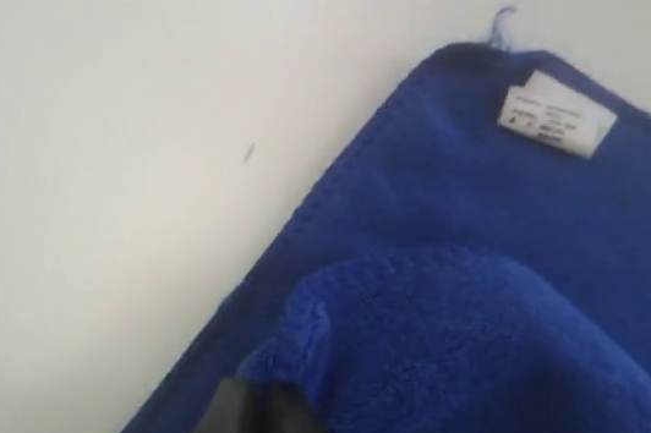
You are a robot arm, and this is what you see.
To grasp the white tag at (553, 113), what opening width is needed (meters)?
It measures about 0.019 m.
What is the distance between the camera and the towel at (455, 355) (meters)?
0.159 m or so.
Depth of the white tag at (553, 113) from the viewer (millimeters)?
The white tag at (553, 113) sits about 183 mm away.
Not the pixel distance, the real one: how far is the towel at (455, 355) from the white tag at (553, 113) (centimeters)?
Around 8.2 cm.
